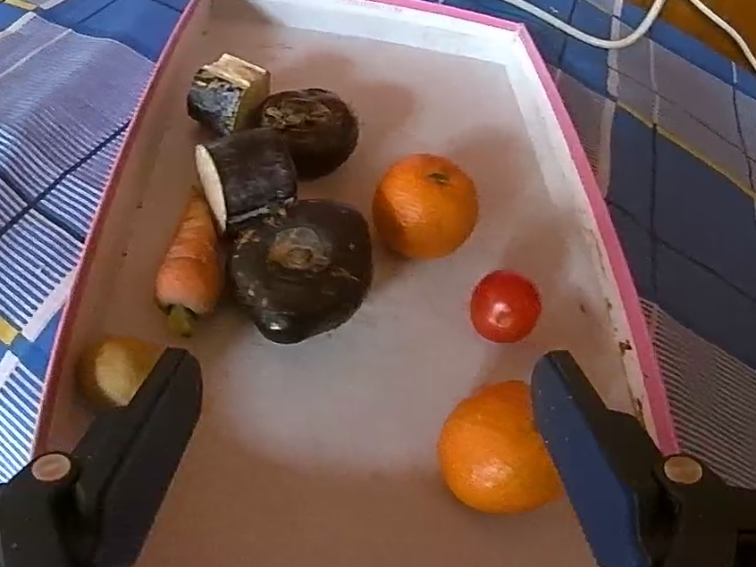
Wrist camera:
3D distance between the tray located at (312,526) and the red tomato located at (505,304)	95 mm
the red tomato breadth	25 mm
